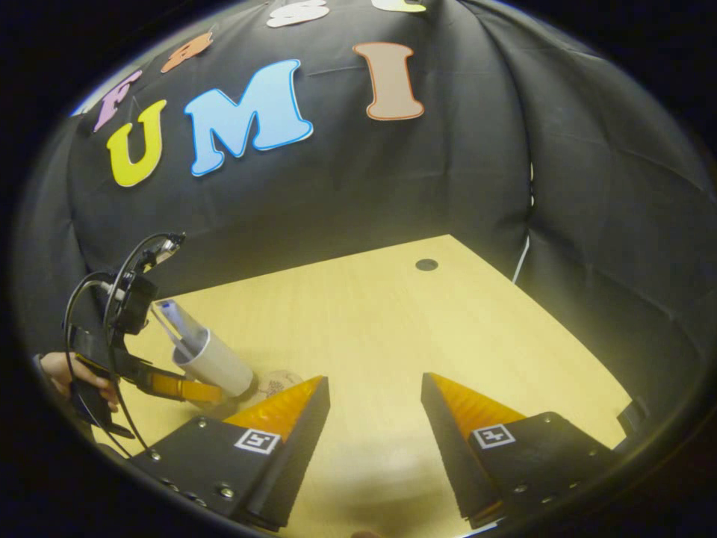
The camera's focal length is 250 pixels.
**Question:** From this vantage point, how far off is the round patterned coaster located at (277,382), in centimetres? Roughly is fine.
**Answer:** That's 30 cm.

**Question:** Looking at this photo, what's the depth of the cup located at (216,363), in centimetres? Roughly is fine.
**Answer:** Depth: 25 cm.

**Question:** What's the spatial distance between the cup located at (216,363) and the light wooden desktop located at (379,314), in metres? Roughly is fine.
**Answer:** Around 0.29 m.

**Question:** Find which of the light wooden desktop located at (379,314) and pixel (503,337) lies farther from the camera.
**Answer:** The light wooden desktop located at (379,314) is further away.

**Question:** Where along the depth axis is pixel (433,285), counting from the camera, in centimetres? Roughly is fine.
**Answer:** 48 cm or so.

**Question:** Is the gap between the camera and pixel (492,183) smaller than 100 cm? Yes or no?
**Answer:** yes

